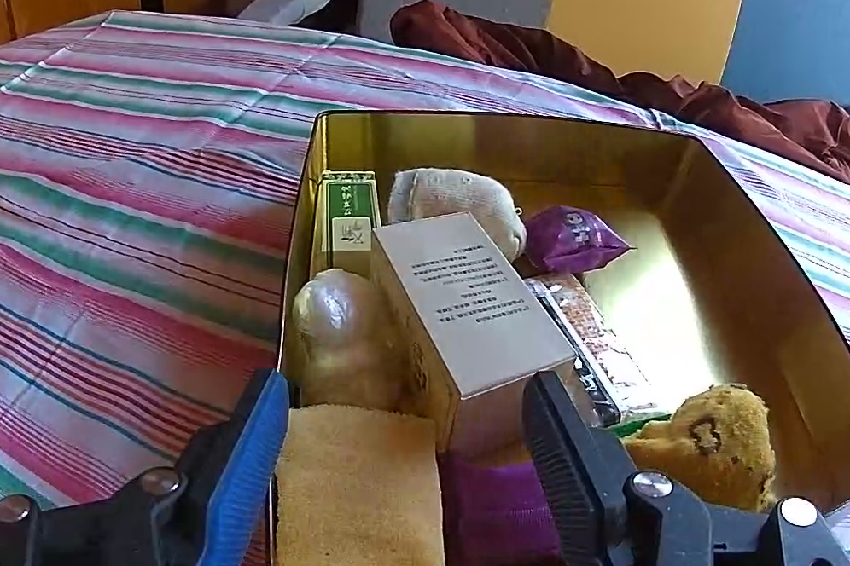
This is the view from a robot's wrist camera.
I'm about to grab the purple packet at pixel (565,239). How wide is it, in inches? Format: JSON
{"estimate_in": 1.4}
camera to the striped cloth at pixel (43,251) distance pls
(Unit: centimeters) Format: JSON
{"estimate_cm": 27.3}
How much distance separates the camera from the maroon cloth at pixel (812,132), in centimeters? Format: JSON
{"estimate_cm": 55.4}
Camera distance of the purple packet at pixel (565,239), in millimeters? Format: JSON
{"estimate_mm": 266}
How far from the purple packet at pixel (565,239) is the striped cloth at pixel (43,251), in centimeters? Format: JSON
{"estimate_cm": 31.0}
